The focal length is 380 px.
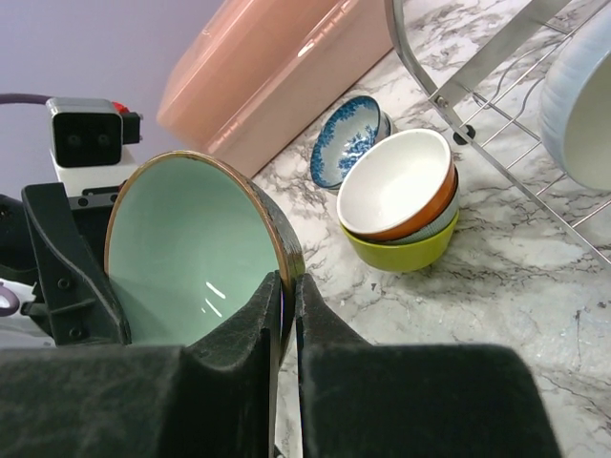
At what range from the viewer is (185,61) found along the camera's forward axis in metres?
0.675

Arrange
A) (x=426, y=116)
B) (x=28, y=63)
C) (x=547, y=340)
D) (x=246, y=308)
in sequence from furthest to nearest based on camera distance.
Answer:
(x=28, y=63), (x=426, y=116), (x=547, y=340), (x=246, y=308)

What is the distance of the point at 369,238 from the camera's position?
32.8 centimetres

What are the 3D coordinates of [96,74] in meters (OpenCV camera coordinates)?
(-0.402, -0.298, 0.702)

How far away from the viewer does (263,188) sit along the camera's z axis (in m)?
0.715

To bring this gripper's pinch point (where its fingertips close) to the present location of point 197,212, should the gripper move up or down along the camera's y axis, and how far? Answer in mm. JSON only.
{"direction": "up", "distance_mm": 30}

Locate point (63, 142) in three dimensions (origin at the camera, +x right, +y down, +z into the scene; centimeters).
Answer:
(-16.1, -5.9, 24.3)

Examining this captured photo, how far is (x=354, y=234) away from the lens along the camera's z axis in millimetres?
345

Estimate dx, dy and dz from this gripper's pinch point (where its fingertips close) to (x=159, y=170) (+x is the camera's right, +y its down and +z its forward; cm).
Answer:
(-6.6, -4.9, 3.2)

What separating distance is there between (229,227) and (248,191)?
64 mm

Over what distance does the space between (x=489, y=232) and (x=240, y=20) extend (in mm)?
454

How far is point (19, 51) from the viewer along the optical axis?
633 mm

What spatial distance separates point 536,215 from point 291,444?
0.330m

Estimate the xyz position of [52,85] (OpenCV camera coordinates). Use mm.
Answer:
(-462, -264, 666)

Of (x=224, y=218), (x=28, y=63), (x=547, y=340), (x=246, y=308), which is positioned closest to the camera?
(x=246, y=308)

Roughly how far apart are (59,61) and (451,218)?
0.728 metres

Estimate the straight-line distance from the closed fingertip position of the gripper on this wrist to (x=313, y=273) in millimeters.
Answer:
357

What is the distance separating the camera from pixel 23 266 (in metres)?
0.286

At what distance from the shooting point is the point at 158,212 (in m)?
0.203

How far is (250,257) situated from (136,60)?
71.0 centimetres

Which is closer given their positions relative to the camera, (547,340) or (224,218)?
(224,218)

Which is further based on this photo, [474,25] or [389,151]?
[474,25]

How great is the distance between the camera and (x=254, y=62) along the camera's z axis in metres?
0.581

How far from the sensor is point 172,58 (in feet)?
2.533

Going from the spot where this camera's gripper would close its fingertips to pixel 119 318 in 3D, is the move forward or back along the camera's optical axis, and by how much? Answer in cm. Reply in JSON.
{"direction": "forward", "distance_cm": 2.5}

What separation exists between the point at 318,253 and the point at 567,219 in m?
0.293

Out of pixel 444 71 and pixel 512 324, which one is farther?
pixel 444 71
